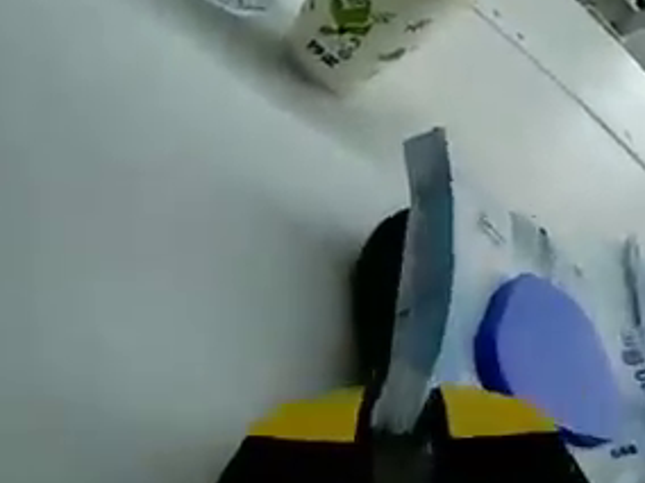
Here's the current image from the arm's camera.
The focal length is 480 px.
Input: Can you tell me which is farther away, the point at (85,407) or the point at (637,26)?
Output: The point at (637,26).
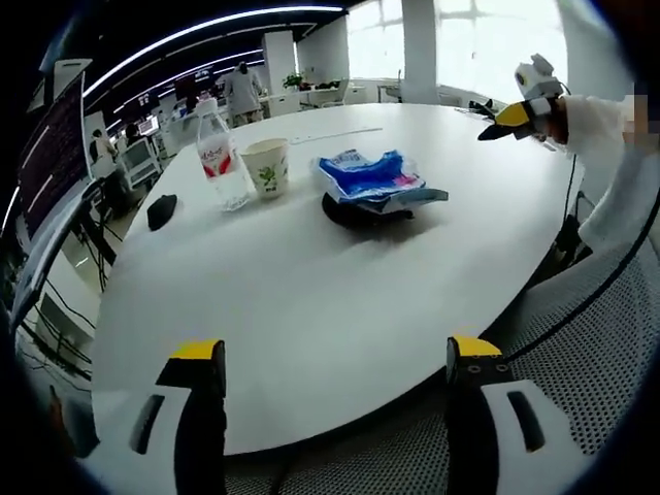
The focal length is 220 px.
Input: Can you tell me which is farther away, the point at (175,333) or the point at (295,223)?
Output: The point at (295,223).
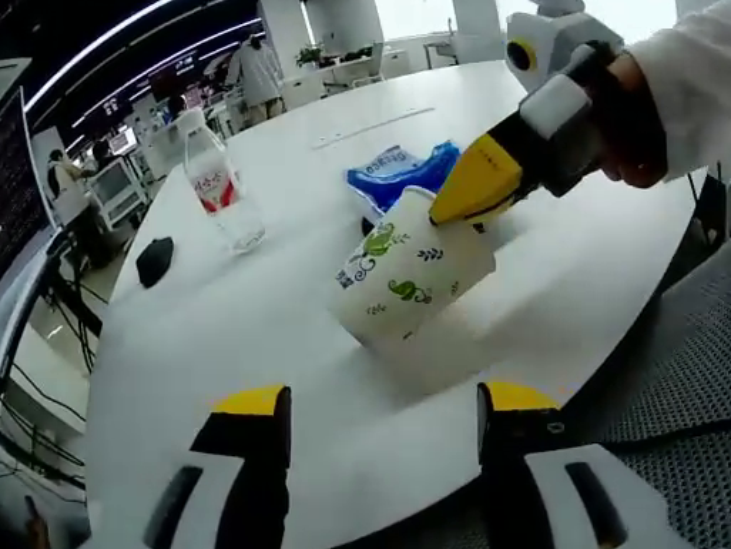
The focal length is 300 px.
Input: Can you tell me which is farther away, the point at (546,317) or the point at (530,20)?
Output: The point at (546,317).
